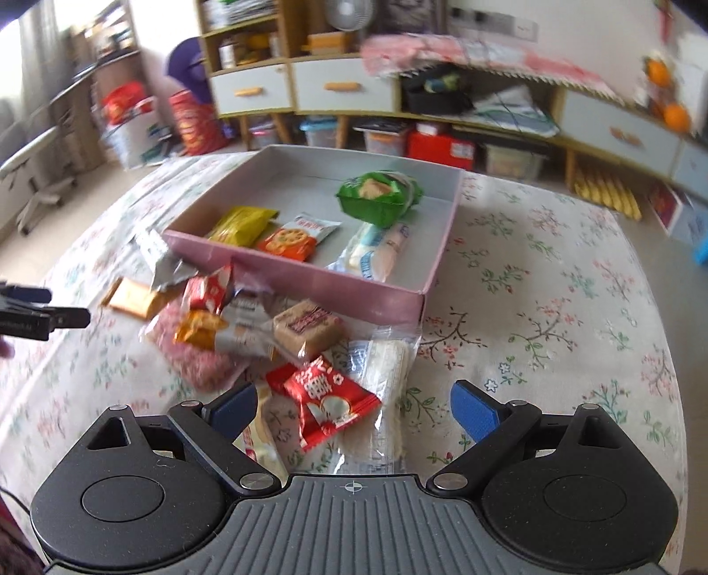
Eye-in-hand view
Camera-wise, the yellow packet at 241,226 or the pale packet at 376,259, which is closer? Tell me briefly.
The pale packet, by the look of it.
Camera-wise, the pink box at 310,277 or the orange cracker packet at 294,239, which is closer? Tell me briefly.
The pink box, by the look of it.
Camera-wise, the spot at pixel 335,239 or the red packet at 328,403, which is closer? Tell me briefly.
The red packet at 328,403, by the look of it.
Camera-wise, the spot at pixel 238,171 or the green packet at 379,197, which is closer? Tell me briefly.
The green packet at 379,197, by the look of it.
